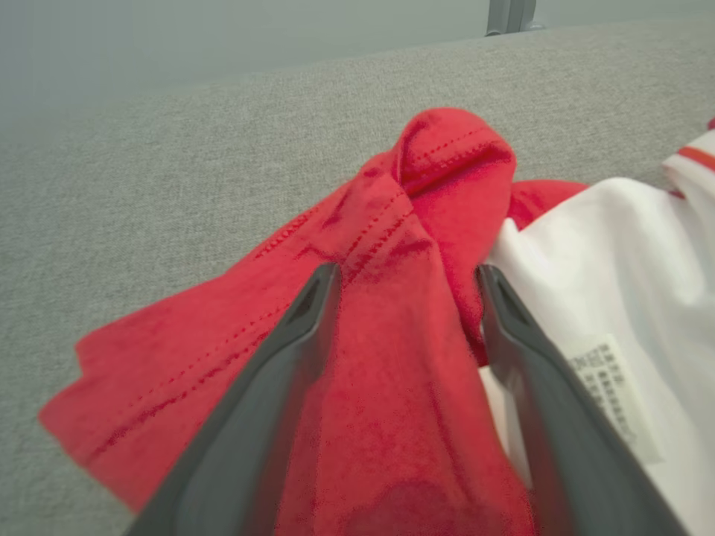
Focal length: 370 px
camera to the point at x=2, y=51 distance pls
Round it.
About 19 inches.
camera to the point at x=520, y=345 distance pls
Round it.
About 3 inches.
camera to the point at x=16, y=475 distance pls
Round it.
About 5 inches.
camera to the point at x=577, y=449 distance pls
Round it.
About 2 inches.
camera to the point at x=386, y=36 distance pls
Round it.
About 19 inches.
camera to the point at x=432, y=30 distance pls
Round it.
About 19 inches.
